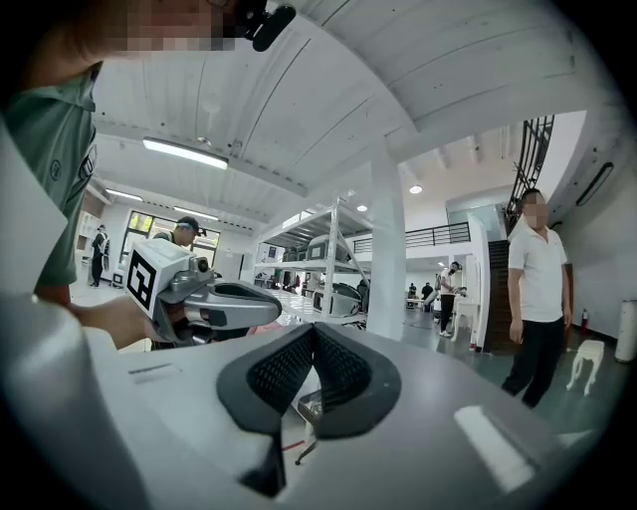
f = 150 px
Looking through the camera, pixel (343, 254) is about 51.6 in away.
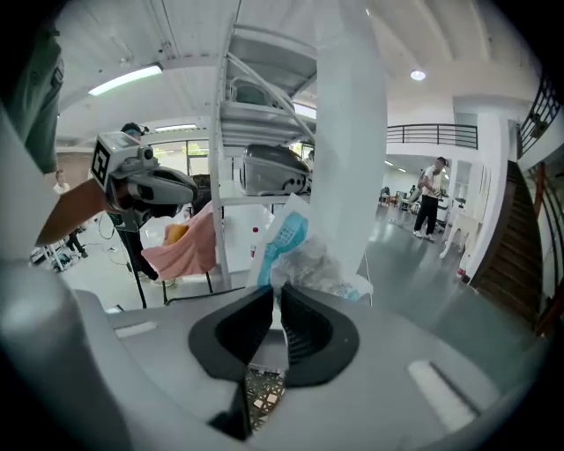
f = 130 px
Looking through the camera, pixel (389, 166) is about 218.7 in away.
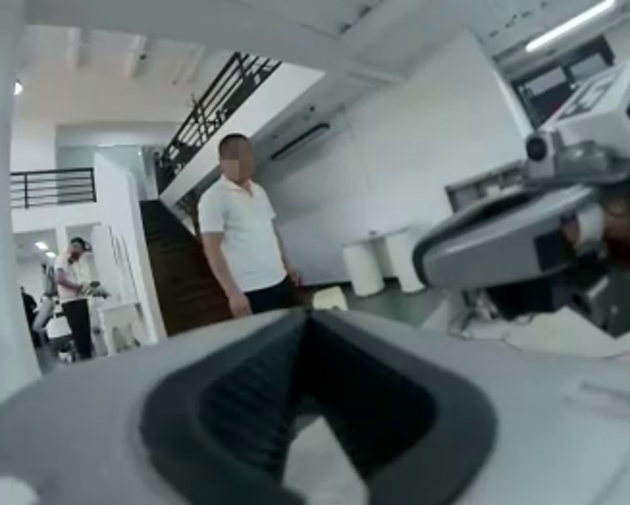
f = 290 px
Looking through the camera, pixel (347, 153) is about 161.2 in away.
